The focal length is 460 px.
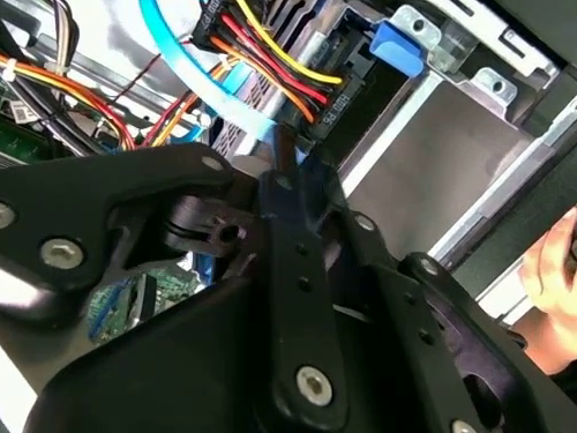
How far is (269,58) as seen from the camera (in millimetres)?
135

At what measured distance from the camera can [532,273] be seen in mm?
403

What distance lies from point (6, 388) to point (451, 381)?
0.069m

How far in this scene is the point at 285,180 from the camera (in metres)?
0.117

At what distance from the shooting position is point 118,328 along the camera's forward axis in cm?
30.4

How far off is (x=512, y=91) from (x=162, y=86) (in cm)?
21.3

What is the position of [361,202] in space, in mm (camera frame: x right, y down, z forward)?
(44, -9, 277)

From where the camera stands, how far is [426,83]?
0.150 metres

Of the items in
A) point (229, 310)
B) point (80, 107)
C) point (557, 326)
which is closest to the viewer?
point (229, 310)

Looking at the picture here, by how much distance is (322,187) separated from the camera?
133 mm

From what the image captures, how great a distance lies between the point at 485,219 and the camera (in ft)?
0.546

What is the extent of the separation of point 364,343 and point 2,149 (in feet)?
0.813

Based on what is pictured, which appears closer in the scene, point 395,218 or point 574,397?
point 395,218

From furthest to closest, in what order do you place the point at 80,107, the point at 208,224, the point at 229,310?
the point at 80,107, the point at 208,224, the point at 229,310

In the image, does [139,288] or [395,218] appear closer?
[395,218]

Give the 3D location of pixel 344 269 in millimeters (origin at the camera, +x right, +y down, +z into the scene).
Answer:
(13, 13, 112)

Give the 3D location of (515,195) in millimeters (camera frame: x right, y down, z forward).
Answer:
(78, -7, 160)

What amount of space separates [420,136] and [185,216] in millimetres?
176

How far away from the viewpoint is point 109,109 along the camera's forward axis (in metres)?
0.211

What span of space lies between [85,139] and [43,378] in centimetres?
18.6

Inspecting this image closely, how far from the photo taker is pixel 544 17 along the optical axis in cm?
12.4

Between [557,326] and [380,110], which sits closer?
[380,110]

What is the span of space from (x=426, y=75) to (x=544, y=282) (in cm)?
31.6
